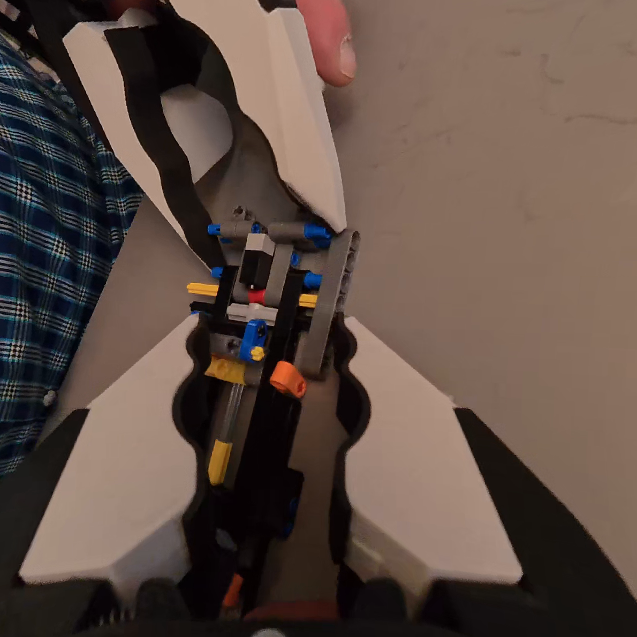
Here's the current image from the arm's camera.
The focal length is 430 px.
Depth of point x=547, y=110 from the viewer?
Answer:
14.3 cm
Which has the larger distance to the camera, point x=491, y=330 or point x=177, y=452?
Answer:
point x=491, y=330
What's the camera depth reading for point x=484, y=222?
Answer:
14.3 cm
Give me the difference in range between point x=210, y=86 and point x=600, y=570, the first being farther.
Answer:
17.6 cm
Estimate depth: point x=424, y=215.
Answer:
15.5 cm
Now find how far point x=491, y=330 is from point x=547, y=110.
Answer:
6.8 cm
